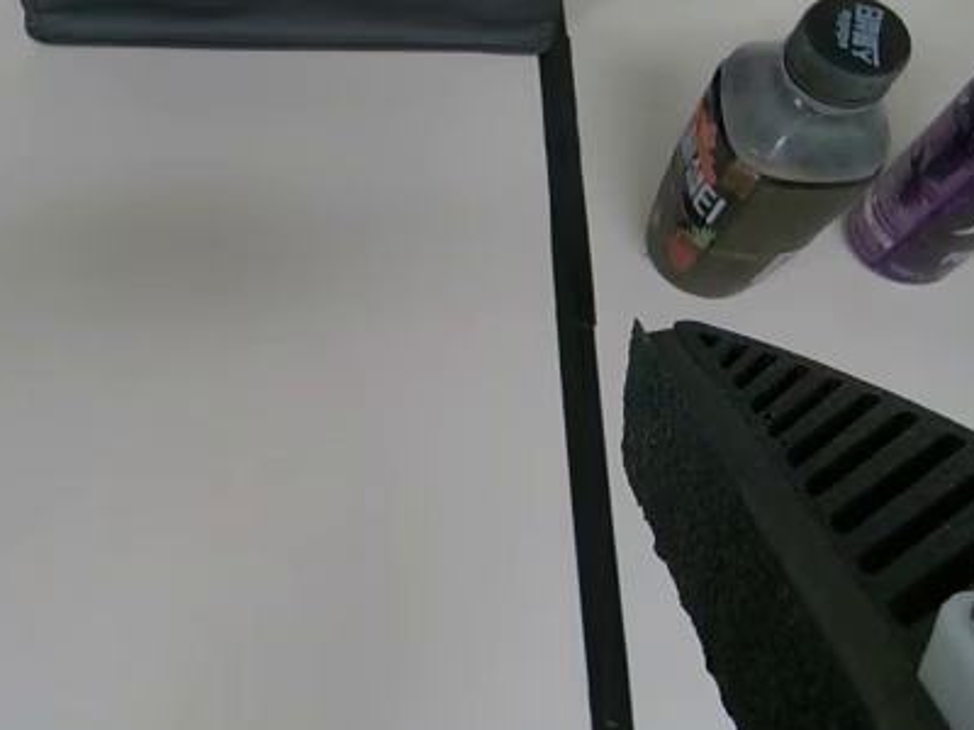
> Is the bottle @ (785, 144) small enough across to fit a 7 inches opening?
Yep.
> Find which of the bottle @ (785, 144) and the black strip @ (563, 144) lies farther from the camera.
The black strip is deeper.
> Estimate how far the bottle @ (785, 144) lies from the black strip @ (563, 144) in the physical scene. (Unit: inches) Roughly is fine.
My estimate is 6 inches.
